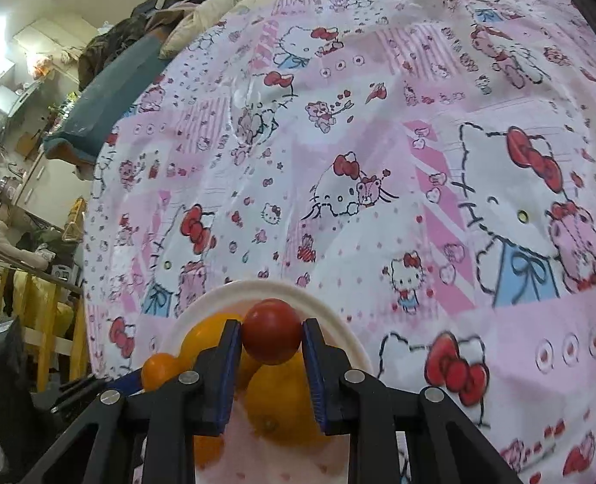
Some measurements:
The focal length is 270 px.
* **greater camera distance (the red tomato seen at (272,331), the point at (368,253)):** the point at (368,253)
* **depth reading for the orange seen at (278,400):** 12.1 cm
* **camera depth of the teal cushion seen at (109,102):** 36.5 cm
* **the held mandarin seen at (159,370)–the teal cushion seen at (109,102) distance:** 49.5 cm
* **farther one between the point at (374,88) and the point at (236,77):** the point at (236,77)
